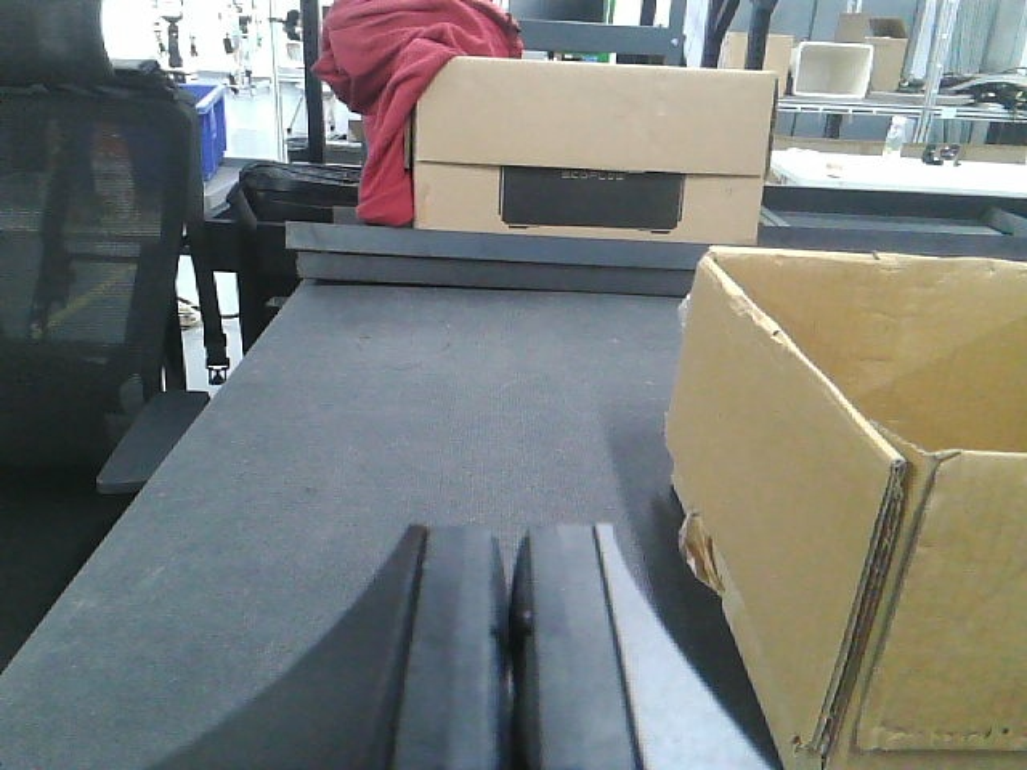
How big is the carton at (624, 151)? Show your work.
Actual size ≈ 45.7 cm
Edges: (415, 142), (766, 158)
Apparent size = sqrt((766 - 415)^2 + (158 - 142)^2) = 351 px
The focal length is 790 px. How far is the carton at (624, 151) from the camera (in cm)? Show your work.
Distance from the camera = focal length * actual size / apparent size = 790 * 45.7 / 351 = 102.9 cm
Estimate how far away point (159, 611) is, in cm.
47.2
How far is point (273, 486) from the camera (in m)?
0.603
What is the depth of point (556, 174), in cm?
103.7
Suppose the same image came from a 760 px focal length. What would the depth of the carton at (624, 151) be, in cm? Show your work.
Distance from the camera = focal length * actual size / apparent size = 760 * 45.7 / 351 = 99.0 cm
